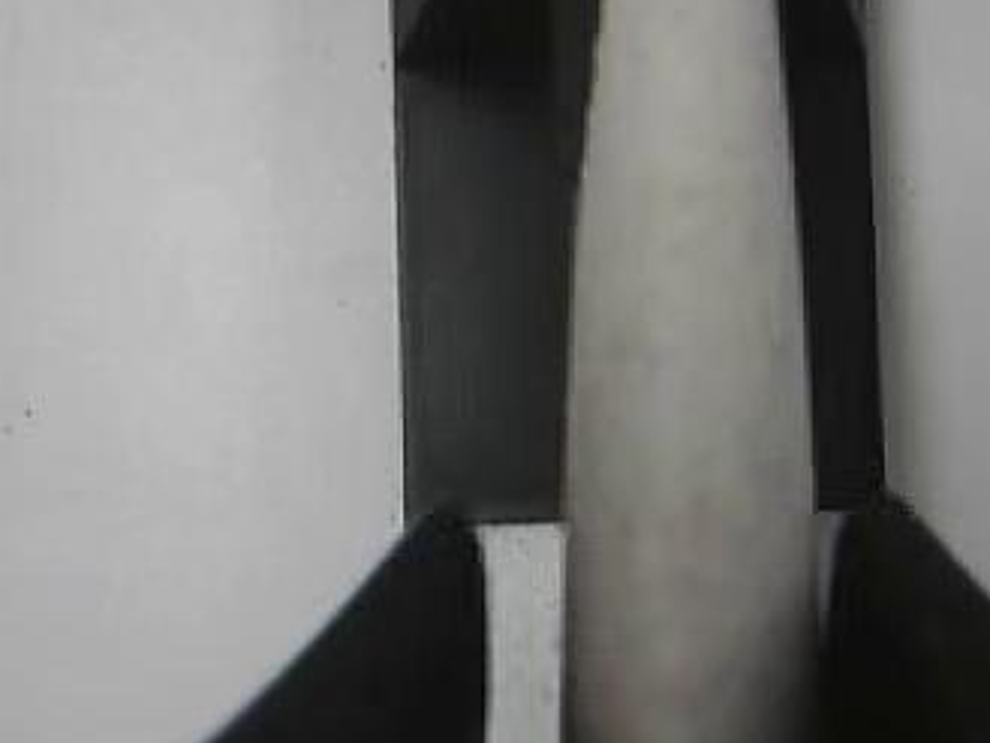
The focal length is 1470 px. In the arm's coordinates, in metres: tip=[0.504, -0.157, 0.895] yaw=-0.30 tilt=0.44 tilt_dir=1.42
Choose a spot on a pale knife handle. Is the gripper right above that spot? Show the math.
Pale knife handle: at (681, 401)
Where the gripper would land: (665, 625)
Gap right in the picture: about 0.002 m
Gap up in the picture: about 0.020 m
Picture right, in the arm's axes = (cos(yaw), sin(yaw)) = (cos(-0.30), sin(-0.30)) = (0.955, -0.296)
Picture up, in the arm's axes = (-sin(yaw), cos(yaw)) = (0.296, 0.955)
Move = gap right * picture right + gap up * picture up = 0.002 * (0.955, -0.296) + 0.020 * (0.296, 0.955) = (0.008, 0.019) m
Target = tip + move = (0.504, -0.157) + (0.008, 0.019) = (0.512, -0.138) m
Distance to move = sqrt(0.008^2 + 0.019^2) = 0.021 m
Lined up (within 0.02 m)? 0.021 >= 0.02, so no
